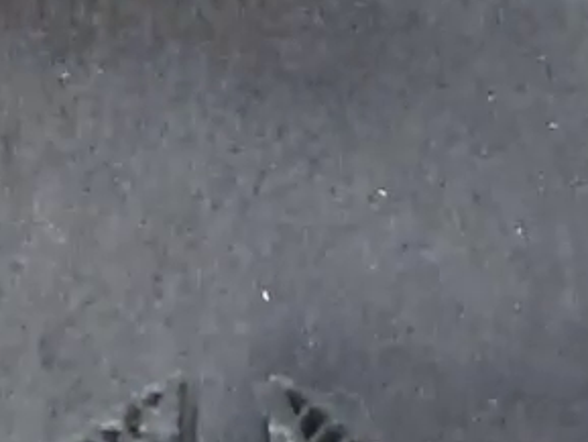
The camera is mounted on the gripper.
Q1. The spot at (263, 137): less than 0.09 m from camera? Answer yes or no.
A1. no

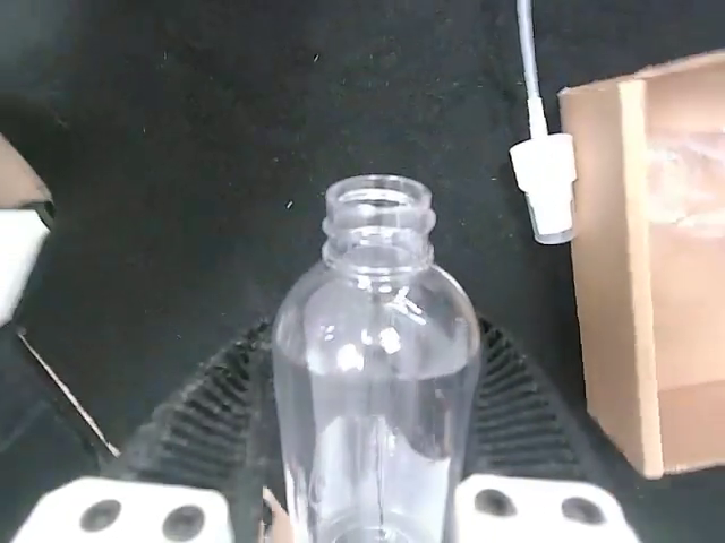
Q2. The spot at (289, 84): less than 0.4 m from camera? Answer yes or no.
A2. yes

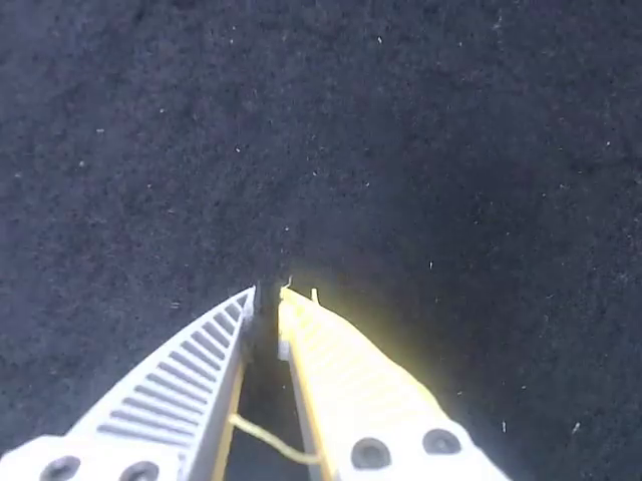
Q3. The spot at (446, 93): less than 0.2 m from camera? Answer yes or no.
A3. yes

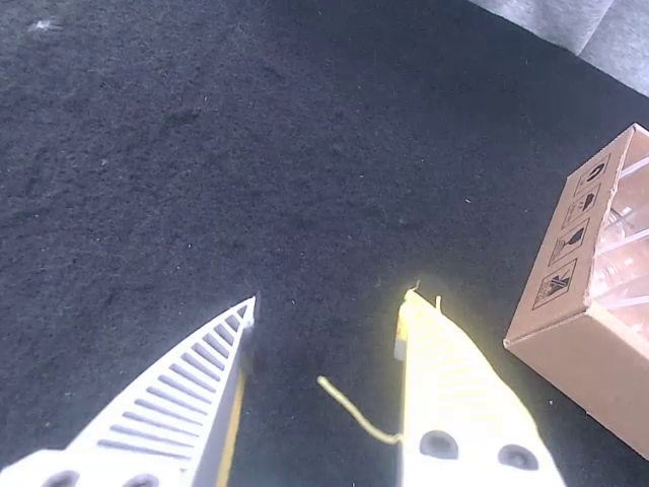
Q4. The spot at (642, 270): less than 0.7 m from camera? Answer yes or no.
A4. yes

